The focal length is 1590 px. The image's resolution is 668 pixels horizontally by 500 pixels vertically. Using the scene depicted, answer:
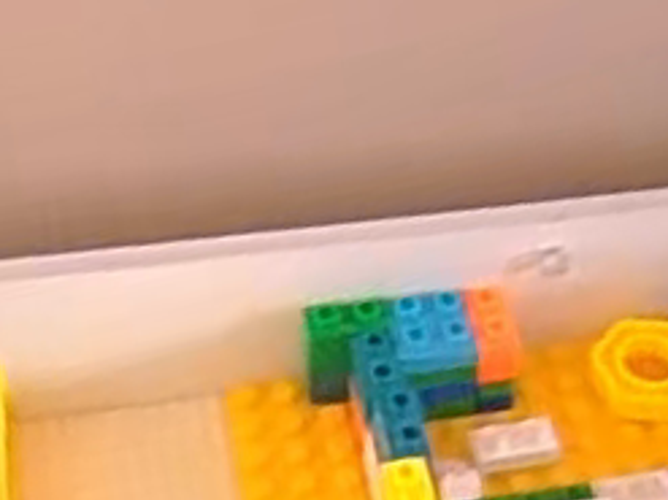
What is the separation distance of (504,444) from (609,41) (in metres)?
0.677

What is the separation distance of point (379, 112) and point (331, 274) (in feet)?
1.883

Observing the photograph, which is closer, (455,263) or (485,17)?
(455,263)

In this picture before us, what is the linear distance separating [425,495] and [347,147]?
64.7cm

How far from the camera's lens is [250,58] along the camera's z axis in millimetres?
1120

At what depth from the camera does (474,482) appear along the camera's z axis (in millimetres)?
586

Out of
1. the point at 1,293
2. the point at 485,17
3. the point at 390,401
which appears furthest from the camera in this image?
the point at 485,17

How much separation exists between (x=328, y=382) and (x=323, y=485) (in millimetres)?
46

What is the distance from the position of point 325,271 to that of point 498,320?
2.81 inches

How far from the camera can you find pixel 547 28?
4.013 feet

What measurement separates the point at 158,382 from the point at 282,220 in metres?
0.556

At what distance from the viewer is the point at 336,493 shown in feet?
1.960

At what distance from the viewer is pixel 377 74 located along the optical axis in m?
1.162

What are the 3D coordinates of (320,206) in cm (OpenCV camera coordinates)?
(-1.0, -3.2, 120.1)

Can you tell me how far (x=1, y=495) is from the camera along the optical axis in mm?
584

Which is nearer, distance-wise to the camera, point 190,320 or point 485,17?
point 190,320

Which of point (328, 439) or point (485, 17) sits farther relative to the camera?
point (485, 17)

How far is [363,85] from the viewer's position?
3.791 ft

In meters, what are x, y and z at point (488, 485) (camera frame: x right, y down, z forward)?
(0.058, 0.089, 0.595)

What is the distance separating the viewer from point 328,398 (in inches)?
25.00

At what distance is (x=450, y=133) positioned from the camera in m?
1.231

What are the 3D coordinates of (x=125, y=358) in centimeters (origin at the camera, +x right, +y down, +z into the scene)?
(-8.2, 4.3, 64.0)

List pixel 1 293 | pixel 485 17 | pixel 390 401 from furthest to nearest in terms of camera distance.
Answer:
pixel 485 17 → pixel 1 293 → pixel 390 401
